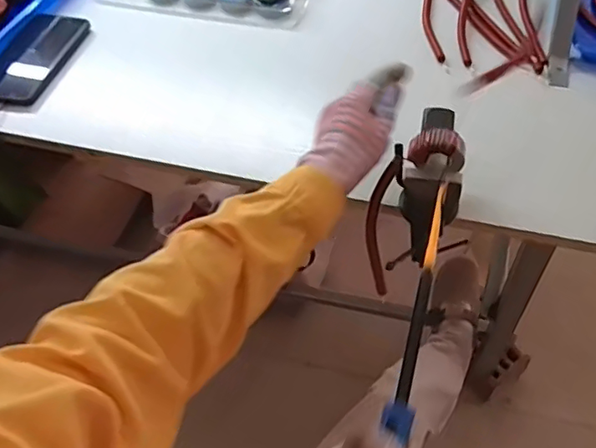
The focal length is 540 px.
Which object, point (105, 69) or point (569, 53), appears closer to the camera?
point (569, 53)

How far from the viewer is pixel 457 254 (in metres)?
1.008

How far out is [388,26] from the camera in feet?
2.532

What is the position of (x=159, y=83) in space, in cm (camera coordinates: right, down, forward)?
(-18.0, -19.0, 78.3)

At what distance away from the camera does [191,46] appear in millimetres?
807

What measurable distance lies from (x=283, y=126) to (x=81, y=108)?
249 millimetres

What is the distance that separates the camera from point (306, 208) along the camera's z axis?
16.70 inches

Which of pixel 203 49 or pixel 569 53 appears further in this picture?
pixel 203 49

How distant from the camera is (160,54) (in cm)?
79.8

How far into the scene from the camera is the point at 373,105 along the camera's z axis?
47.7 centimetres

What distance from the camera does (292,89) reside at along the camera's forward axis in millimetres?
792

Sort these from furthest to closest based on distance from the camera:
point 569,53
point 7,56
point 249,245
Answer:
point 7,56 > point 569,53 > point 249,245

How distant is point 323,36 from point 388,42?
0.308 feet

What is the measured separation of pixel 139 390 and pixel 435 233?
0.236m

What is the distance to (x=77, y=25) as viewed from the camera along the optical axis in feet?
2.576

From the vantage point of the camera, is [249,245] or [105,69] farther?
[105,69]

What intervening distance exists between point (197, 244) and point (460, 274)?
0.734 meters

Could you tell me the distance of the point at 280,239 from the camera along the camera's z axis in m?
0.408

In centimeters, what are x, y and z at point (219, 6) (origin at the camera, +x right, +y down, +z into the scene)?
(-10.4, -30.9, 81.1)

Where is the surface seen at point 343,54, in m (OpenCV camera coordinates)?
(0.071, -0.243, 0.779)

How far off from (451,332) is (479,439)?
13.29 inches

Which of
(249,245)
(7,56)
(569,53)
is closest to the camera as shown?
(249,245)

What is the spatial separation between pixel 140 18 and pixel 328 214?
0.524 meters
